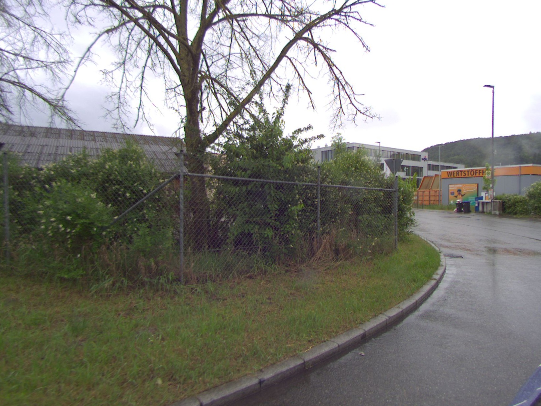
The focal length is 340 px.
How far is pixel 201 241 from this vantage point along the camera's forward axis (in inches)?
270

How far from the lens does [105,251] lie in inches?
225

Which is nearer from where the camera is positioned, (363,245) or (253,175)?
(253,175)

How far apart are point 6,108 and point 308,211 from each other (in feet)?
25.3

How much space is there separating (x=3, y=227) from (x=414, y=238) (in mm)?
11117

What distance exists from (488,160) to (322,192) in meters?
31.3

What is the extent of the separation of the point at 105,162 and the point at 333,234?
474 centimetres

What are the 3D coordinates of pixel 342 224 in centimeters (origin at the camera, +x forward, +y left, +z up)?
(805, -174, -50)

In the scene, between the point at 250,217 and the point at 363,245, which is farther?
the point at 363,245

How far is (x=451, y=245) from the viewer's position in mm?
11100

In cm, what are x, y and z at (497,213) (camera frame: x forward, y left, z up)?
(2643, -1823, -84)

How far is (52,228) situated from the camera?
5.21 meters

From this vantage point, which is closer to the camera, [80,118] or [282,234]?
[282,234]

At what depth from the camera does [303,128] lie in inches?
280

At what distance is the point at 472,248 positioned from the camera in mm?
10583

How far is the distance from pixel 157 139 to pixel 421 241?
8.93 m

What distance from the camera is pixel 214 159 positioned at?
6362mm

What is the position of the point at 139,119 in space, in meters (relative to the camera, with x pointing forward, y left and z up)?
(7.88, 3.05, 1.86)

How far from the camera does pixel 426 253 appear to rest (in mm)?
8674

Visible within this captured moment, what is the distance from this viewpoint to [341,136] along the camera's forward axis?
568 inches

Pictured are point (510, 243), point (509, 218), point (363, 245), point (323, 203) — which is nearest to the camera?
point (323, 203)

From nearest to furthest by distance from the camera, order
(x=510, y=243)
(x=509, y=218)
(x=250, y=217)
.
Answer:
(x=250, y=217) → (x=510, y=243) → (x=509, y=218)

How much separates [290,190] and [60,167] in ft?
15.4
